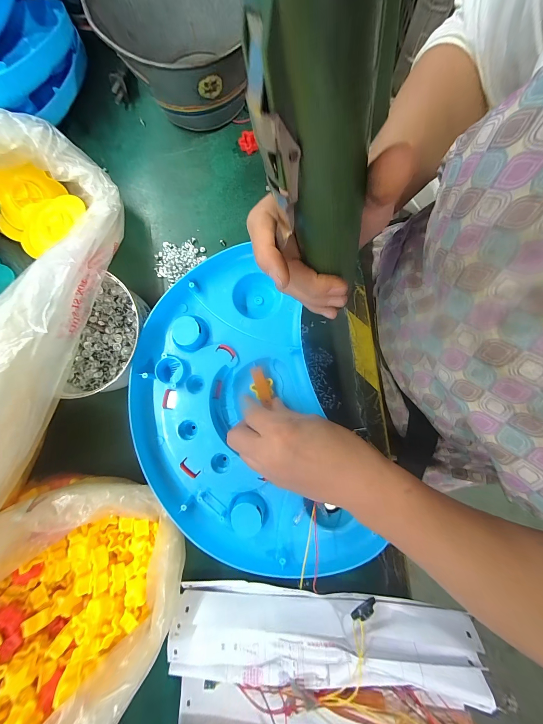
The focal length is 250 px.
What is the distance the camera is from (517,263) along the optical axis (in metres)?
0.136

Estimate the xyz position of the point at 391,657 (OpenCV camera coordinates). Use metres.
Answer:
(0.105, 0.258, 0.216)

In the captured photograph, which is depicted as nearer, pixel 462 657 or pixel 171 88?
pixel 462 657

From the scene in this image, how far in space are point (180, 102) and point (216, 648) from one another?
0.584m

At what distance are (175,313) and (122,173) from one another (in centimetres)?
23.1

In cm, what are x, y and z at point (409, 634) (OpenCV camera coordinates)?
(12.9, 25.4, 23.0)

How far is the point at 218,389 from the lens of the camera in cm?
29.4

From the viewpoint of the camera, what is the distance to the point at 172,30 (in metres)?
0.324

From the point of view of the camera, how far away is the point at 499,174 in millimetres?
137

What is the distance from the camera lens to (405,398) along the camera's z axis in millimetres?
289

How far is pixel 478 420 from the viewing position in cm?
17.0

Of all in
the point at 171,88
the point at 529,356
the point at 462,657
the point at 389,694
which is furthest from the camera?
the point at 171,88

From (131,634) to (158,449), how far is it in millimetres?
165

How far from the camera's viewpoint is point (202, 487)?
10.44 inches

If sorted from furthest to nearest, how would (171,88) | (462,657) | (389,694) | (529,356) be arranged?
(171,88), (389,694), (462,657), (529,356)

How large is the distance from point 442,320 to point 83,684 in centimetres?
41.0

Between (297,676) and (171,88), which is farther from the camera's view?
(171,88)

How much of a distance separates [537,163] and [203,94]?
33.4cm

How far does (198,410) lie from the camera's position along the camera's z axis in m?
0.273

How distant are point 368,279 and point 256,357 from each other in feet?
0.655

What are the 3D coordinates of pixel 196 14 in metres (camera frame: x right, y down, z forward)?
(-0.098, -0.449, 0.320)

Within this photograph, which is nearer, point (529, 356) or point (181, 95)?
point (529, 356)

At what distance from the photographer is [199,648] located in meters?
0.231
